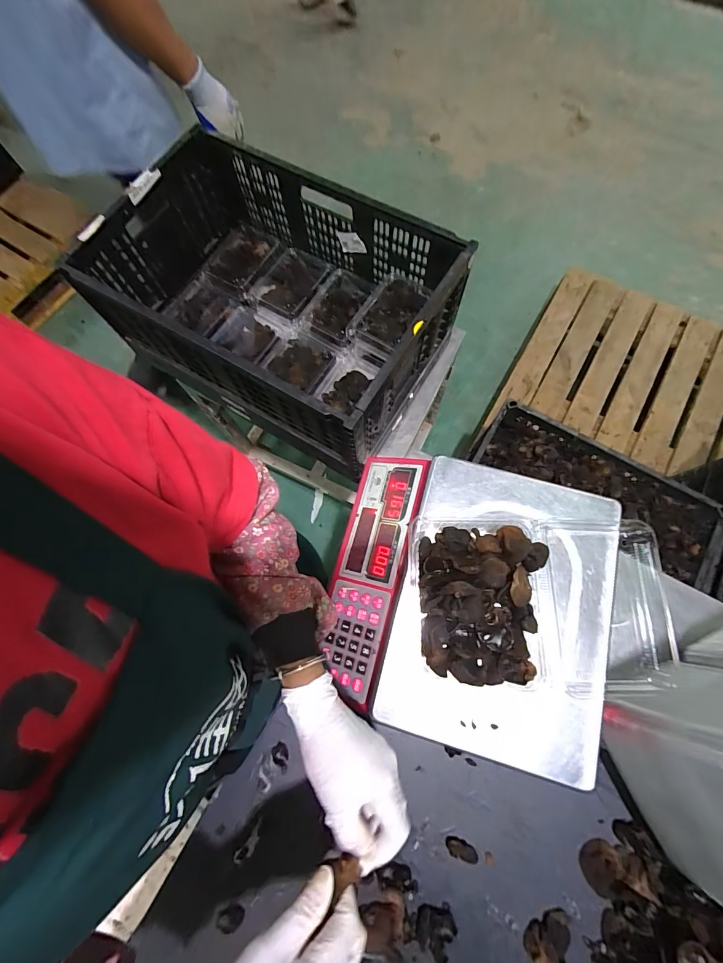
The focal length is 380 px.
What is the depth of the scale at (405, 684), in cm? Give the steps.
Edges: (473, 463), (473, 756)
Actual size ≈ 33.8 cm
Size in the image = 756 − 463 = 293 px
Distance from the camera = focal length × actual size ÷ size in the image = 380 × 33.8 ÷ 293 = 43.8 cm
